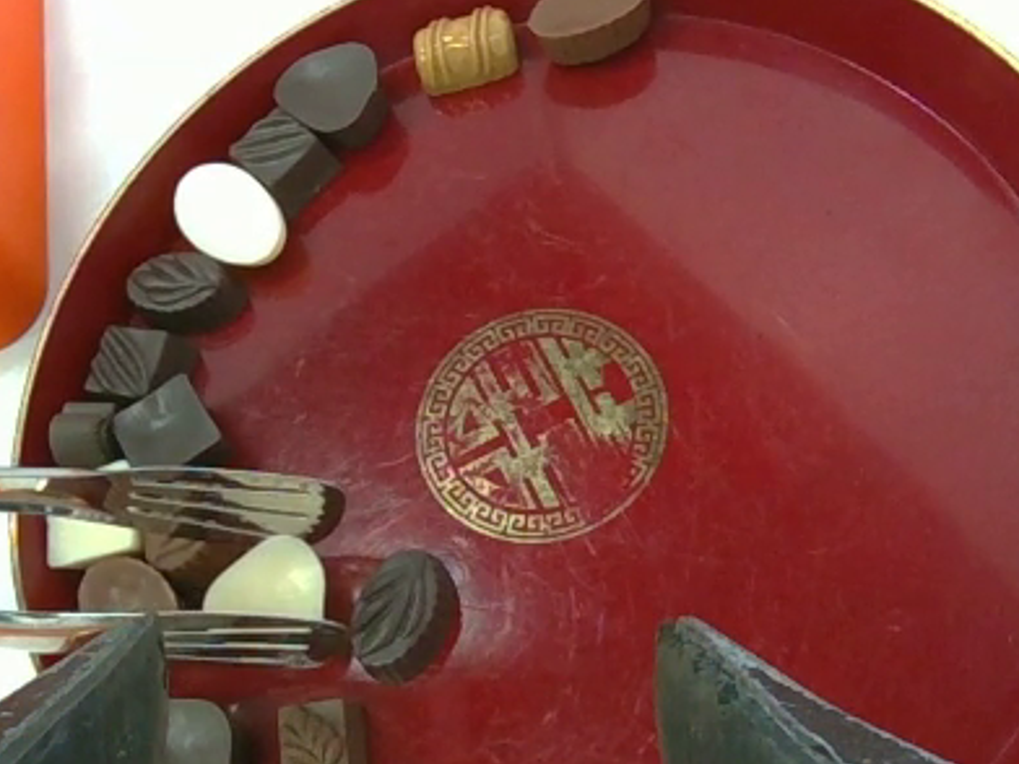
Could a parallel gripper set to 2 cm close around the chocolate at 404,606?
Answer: No.
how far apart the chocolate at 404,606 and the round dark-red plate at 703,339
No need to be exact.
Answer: About 11 cm.
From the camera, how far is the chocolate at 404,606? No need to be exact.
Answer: About 29 cm.
